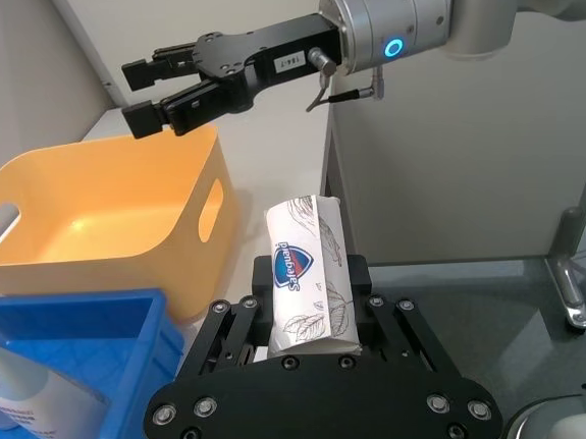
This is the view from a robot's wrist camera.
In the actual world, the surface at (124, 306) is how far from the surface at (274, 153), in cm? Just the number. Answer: 34.9
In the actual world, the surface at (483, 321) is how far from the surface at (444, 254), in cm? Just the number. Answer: 21.9
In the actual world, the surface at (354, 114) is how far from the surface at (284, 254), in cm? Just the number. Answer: 79.1
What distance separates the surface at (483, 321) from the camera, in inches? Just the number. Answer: 43.6
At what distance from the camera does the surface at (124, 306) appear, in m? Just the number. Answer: 0.367
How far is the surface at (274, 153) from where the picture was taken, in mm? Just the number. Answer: 635
